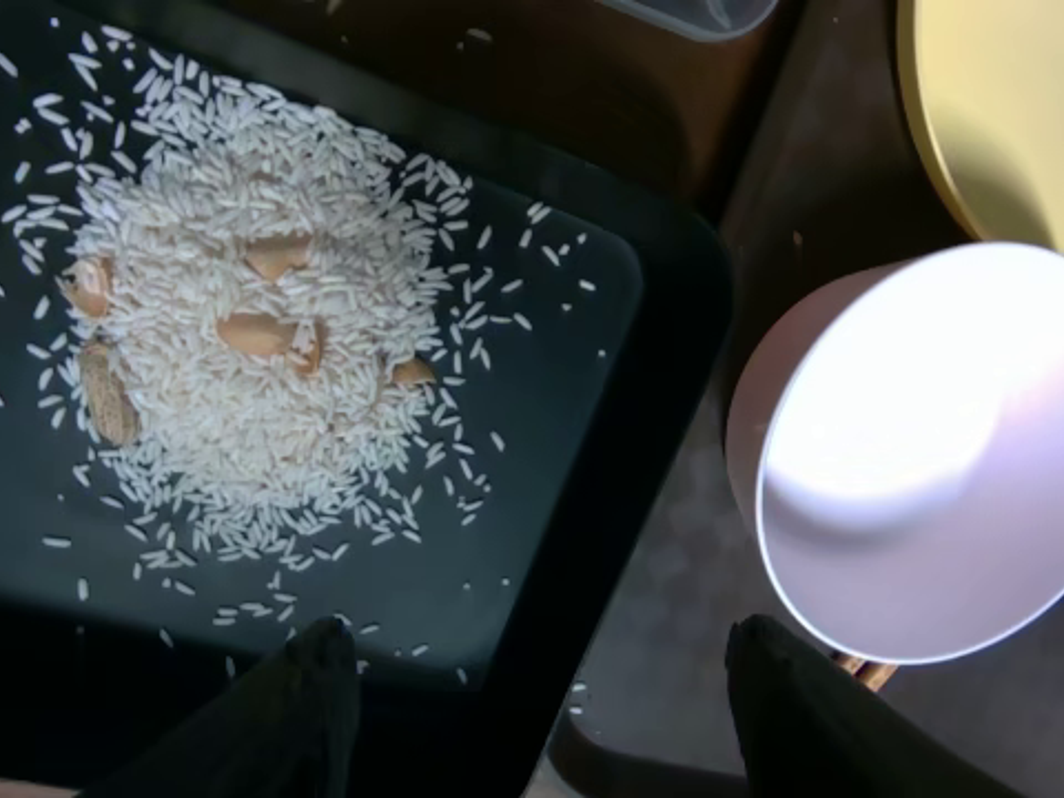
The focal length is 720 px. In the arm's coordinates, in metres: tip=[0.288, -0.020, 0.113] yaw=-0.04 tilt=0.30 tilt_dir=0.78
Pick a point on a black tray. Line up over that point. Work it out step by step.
Black tray: at (3, 679)
Going straight down, the gripper lands at: (450, 418)
Error right in the image ≈ -0.123 m
Error up in the image ≈ -0.065 m
Image right, in the arm's axes = (cos(yaw), sin(yaw)) = (cos(-0.04), sin(-0.04)) = (0.999, -0.040)
Image up, in the arm's axes = (-sin(yaw), cos(yaw)) = (0.040, 0.999)
Move = error right * image right + error up * image up = -0.123 * (0.999, -0.040) + (-0.065) * (0.040, 0.999) = (-0.125, -0.060) m
Goal = tip + move = (0.288, -0.020) + (-0.125, -0.060) = (0.163, -0.080) m
Distance to move = sqrt((-0.125)^2 + (-0.060)^2) = 0.139 m
Lined up to begin with (within 0.02 m)? 0.139 >= 0.02, so no
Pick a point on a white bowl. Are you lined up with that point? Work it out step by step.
White bowl: at (938, 440)
Going straight down, the gripper lands at: (450, 418)
Error right in the image ≈ 0.161 m
Error up in the image ≈ -0.013 m
Image right, in the arm's axes = (cos(yaw), sin(yaw)) = (cos(-0.04), sin(-0.04)) = (0.999, -0.040)
Image up, in the arm's axes = (-sin(yaw), cos(yaw)) = (0.040, 0.999)
Move = error right * image right + error up * image up = 0.161 * (0.999, -0.040) + (-0.013) * (0.040, 0.999) = (0.160, -0.019) m
Goal = tip + move = (0.288, -0.020) + (0.160, -0.019) = (0.448, -0.039) m
Distance to move = sqrt(0.160^2 + (-0.019)^2) = 0.161 m
Lined up (within 0.02 m)? 0.161 >= 0.02, so no
